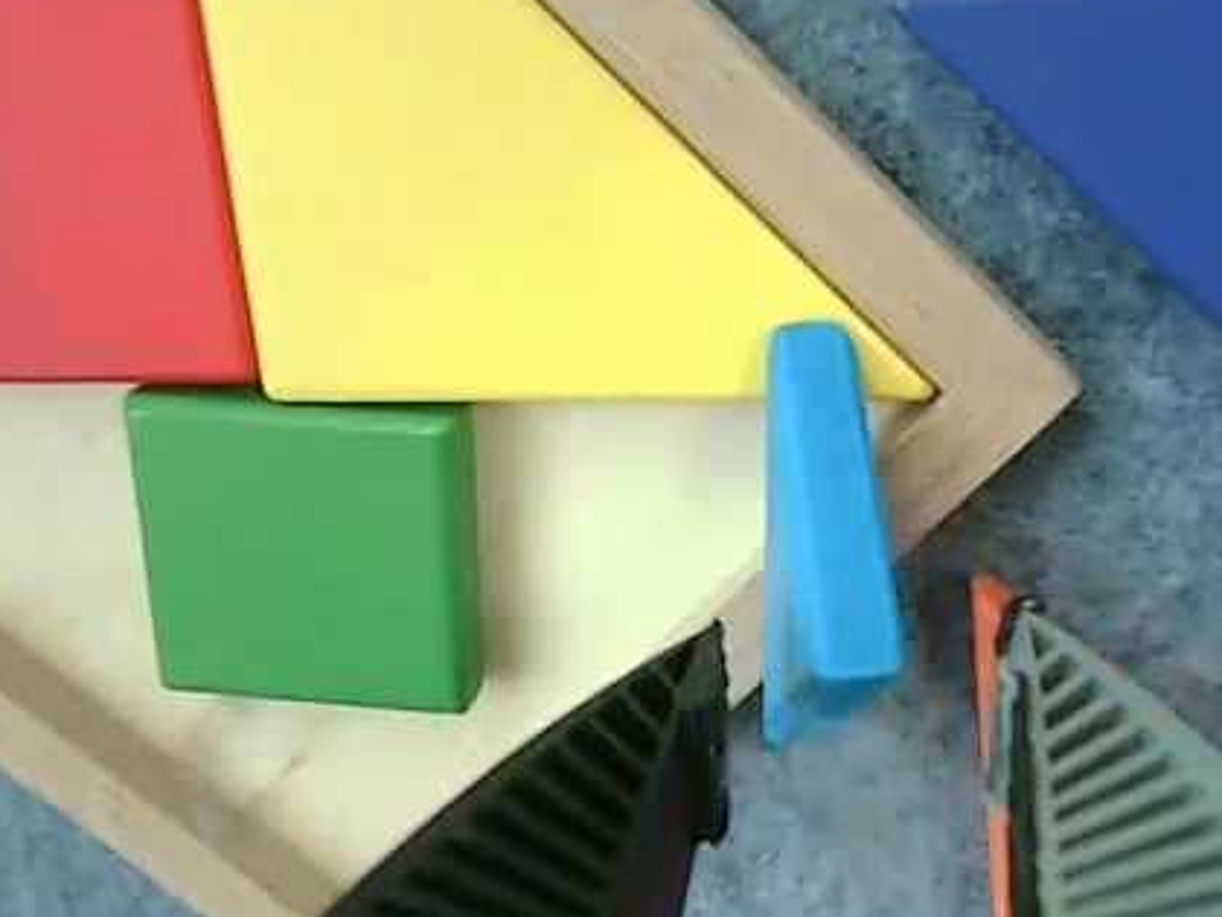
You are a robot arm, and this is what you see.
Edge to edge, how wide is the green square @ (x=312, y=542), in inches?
1.4 in
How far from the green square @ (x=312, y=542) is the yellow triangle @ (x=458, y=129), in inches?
1.9 in
